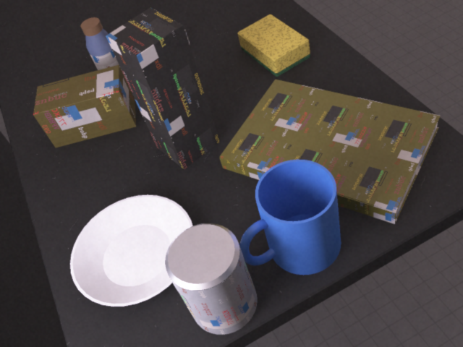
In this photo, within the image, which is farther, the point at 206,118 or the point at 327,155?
the point at 206,118

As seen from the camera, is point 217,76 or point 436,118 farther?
point 217,76

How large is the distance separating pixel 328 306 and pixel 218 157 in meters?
0.954

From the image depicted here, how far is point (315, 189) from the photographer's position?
588 mm

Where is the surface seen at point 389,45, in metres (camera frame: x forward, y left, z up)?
(2.222, -0.671, 0.545)

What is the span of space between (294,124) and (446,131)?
19.6 centimetres

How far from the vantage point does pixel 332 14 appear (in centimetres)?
244.2

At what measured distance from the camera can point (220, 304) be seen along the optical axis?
1.662ft

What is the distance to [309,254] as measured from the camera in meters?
0.554

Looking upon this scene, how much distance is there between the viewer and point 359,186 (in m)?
0.621

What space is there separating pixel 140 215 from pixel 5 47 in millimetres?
575

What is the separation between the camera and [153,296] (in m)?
0.583

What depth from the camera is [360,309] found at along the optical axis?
151.1 centimetres

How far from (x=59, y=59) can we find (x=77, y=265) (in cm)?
48.3

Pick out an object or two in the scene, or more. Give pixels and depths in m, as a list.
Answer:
- box (85, 106): 0.761 m
- book (338, 140): 0.673 m

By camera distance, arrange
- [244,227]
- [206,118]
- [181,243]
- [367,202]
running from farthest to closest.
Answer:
[206,118]
[244,227]
[367,202]
[181,243]

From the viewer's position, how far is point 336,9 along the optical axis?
246.4 centimetres

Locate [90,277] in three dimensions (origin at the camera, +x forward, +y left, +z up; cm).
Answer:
(62.8, 16.9, -12.4)
